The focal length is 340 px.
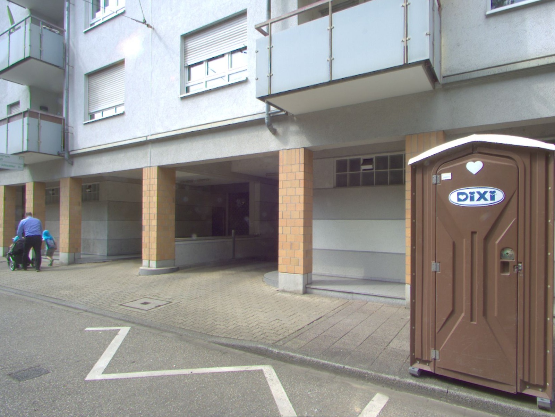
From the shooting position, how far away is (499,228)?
2.79m

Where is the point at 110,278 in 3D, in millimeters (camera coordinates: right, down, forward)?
(-4171, 1689, 8783)

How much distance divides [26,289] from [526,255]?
9.34 m

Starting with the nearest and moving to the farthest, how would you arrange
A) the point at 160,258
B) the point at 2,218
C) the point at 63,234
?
the point at 160,258, the point at 63,234, the point at 2,218

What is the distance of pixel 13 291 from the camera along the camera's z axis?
7.92 m

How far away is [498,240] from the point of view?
2.79 m

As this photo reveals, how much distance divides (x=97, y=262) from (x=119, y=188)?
299 centimetres

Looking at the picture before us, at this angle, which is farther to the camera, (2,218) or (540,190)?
(2,218)

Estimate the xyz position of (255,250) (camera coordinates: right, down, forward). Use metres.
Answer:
(-0.81, 1.50, 12.74)

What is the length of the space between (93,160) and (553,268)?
38.6 ft

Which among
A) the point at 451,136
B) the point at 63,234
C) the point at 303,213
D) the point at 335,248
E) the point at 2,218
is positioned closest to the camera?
the point at 451,136

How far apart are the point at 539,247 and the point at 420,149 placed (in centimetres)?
313

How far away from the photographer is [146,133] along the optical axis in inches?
380

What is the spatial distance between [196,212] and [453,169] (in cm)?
1445

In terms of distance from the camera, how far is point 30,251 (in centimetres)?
1068

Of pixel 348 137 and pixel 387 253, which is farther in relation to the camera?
pixel 387 253

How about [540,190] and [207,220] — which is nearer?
[540,190]

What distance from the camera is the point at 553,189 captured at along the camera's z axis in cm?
256

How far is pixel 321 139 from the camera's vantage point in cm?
656

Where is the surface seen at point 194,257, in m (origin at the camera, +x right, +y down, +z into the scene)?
(-2.47, 1.42, 10.33)

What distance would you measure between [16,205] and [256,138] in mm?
13021

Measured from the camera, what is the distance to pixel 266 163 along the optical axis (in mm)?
10962

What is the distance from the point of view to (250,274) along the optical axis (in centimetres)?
870
